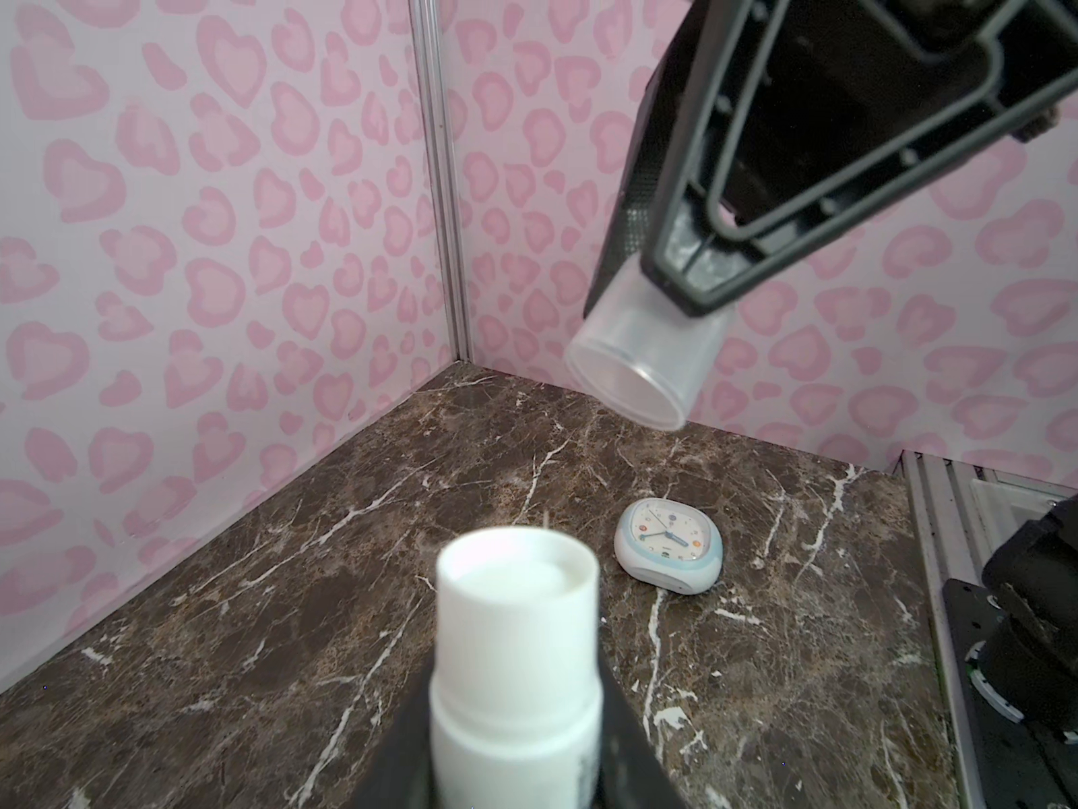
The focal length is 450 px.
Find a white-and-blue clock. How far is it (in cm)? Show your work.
Location: (669, 546)
Edge pixels: (656, 586), (684, 504)
Size in the image = sqrt((684 - 656)^2 + (586 - 504)^2) = 87 px
Real size: about 8.9 cm
Depth = focal length * real size / size in the image = 450 * 8.9 / 87 = 46.0 cm
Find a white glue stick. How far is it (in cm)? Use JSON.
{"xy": [516, 631], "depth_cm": 5.6}
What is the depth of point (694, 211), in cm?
8.2
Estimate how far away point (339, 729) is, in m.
0.37
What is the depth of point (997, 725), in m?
0.34
